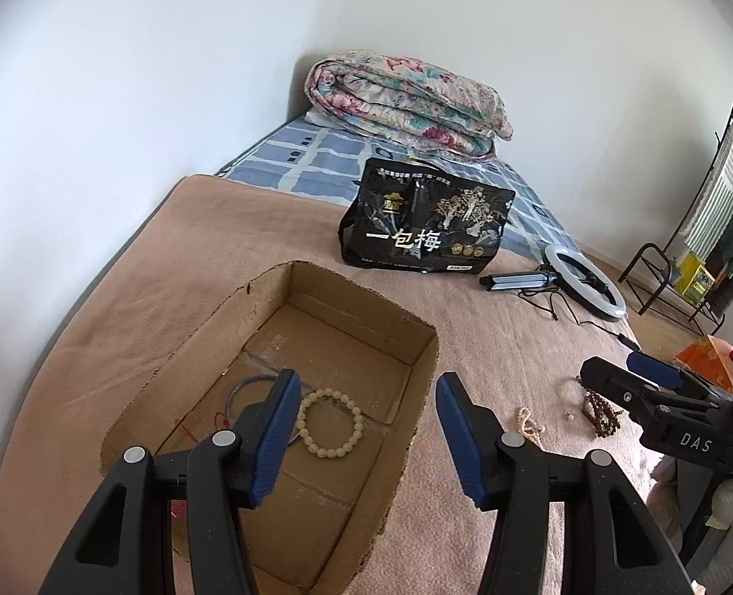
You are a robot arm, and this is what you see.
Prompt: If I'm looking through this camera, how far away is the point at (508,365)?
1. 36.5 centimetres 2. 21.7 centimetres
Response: 1.

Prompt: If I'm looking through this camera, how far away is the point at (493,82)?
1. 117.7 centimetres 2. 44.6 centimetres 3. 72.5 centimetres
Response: 1.

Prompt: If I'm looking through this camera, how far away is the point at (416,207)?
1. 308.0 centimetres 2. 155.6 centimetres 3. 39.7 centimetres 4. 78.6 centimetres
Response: 3.

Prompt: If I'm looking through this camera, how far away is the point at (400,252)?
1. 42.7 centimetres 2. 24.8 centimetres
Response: 1.

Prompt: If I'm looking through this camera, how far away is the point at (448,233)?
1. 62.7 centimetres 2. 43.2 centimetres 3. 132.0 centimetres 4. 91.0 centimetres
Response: 2.

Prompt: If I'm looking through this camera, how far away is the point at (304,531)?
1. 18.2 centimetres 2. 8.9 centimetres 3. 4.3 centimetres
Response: 1.

